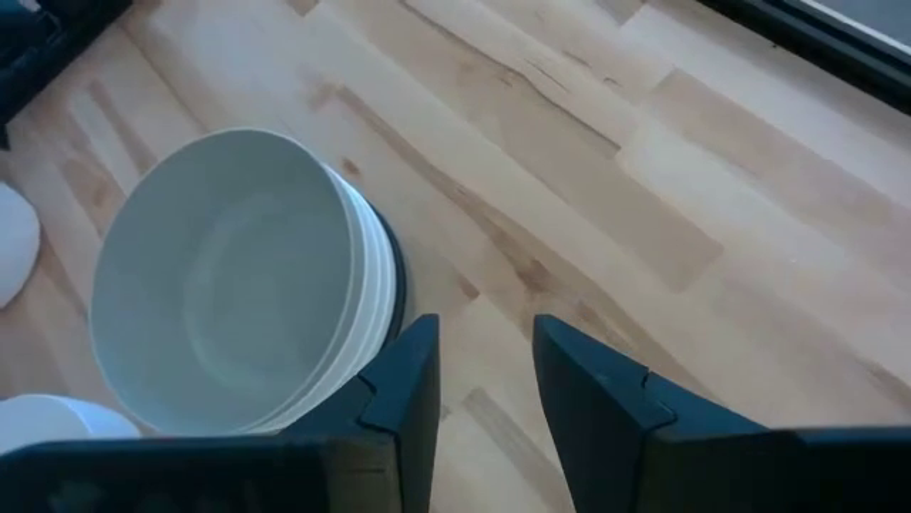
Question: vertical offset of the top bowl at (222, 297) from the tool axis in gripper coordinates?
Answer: down 76mm

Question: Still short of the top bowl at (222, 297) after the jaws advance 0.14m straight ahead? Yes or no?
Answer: yes

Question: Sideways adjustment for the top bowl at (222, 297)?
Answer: left 161mm

